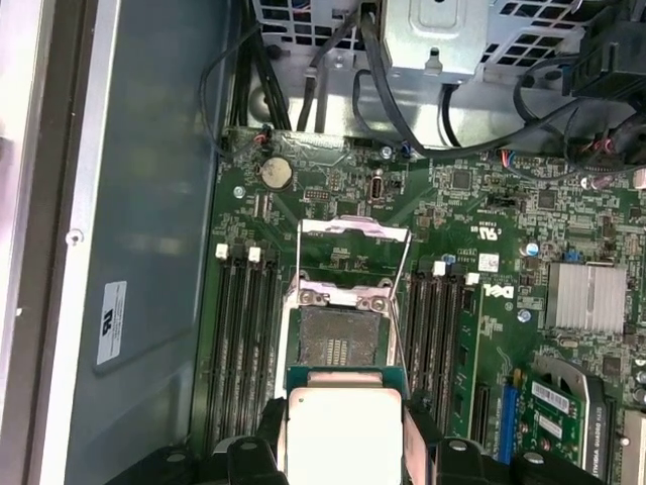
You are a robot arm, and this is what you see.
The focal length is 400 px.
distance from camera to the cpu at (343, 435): 14 cm
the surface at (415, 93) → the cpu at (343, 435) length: 23 cm
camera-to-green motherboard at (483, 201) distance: 27 cm
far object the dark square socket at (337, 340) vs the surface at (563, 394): the dark square socket at (337, 340)
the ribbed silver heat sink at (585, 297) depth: 25 cm
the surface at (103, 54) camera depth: 12 cm
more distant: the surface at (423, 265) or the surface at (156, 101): the surface at (423, 265)
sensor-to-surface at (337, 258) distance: 27 cm
